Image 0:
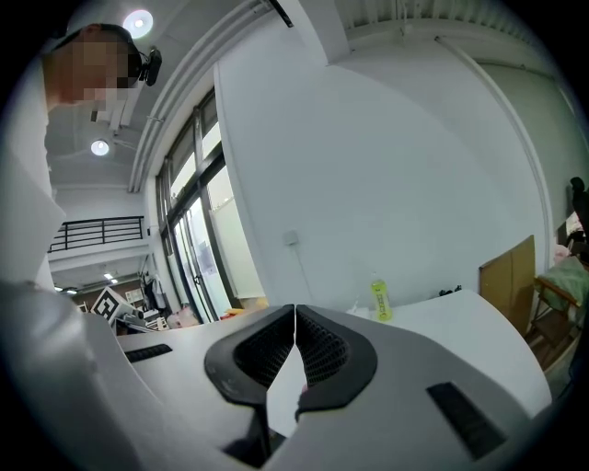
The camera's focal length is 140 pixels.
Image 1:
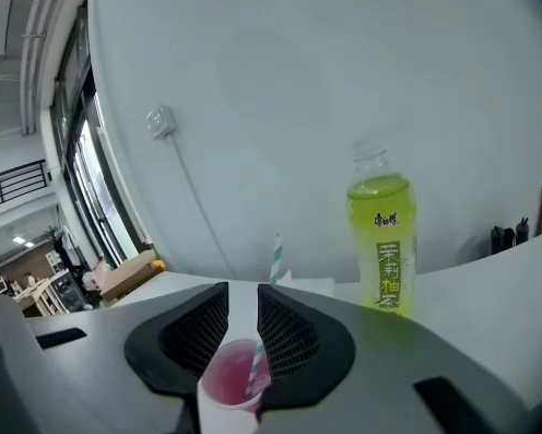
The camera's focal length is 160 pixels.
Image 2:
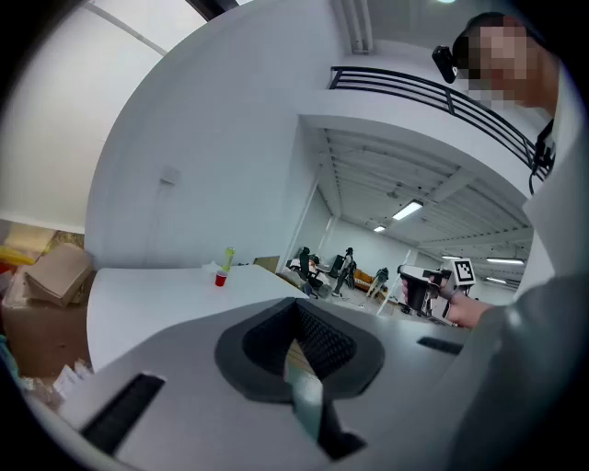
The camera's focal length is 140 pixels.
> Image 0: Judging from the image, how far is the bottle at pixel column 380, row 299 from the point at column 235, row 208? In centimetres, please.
Straight-line distance, the bottle at pixel column 380, row 299 to the point at column 235, row 208: 157.6 cm.
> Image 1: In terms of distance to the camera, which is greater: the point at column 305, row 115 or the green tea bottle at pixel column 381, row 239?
Looking at the point at column 305, row 115 and the green tea bottle at pixel column 381, row 239, the one further back is the point at column 305, row 115.
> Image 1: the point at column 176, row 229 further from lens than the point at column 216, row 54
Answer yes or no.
yes
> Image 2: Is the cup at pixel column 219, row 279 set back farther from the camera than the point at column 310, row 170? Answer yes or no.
no
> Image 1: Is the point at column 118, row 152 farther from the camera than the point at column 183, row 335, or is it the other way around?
Of the two, the point at column 118, row 152 and the point at column 183, row 335, the farther is the point at column 118, row 152.
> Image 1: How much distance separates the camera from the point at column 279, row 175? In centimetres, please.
In camera coordinates, the point at column 279, row 175 has a depth of 36.8 cm.
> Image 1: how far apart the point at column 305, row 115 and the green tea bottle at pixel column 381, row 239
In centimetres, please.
The direct distance between the point at column 305, row 115 and the green tea bottle at pixel column 381, row 239 works out to 27.6 cm.
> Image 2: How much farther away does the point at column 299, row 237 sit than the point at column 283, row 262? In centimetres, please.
The range offset of the point at column 299, row 237 beyond the point at column 283, row 262 is 73.4 cm.
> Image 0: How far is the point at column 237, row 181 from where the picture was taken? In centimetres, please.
In camera coordinates, the point at column 237, row 181 has a depth of 104.1 cm.
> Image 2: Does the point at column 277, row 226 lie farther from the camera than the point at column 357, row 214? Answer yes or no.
no
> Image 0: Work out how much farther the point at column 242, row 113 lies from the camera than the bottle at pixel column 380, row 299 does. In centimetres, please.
The distance from the camera to the point at column 242, row 113 minus the distance to the bottle at pixel column 380, row 299 comes out to 49.7 cm.
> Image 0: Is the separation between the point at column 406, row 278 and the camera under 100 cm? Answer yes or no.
yes
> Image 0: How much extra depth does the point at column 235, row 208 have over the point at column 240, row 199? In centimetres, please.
Behind the point at column 240, row 199, at a greater camera distance, sits the point at column 235, row 208, by 47.9 cm.
